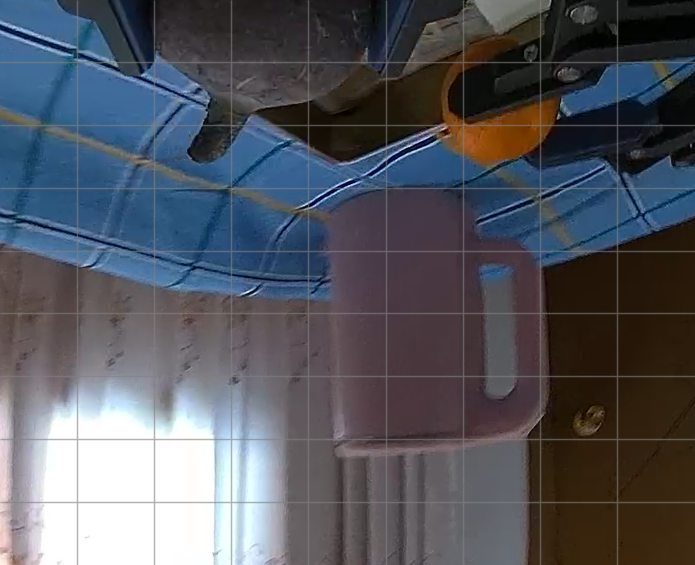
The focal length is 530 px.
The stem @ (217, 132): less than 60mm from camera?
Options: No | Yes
No
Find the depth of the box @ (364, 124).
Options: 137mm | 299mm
299mm
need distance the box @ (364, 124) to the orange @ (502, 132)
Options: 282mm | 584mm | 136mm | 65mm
136mm
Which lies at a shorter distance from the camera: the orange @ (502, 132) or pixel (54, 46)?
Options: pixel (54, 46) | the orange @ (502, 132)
the orange @ (502, 132)
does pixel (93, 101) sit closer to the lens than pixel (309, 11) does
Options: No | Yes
No
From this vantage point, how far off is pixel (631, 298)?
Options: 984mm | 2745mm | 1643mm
984mm
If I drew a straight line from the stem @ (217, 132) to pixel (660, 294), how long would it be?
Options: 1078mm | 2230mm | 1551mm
1078mm
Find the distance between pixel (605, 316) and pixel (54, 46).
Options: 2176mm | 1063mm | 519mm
1063mm
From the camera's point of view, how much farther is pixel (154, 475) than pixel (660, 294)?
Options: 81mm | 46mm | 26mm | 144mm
144mm
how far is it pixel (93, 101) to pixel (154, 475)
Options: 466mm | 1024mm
1024mm
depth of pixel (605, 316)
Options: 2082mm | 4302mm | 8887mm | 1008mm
1008mm
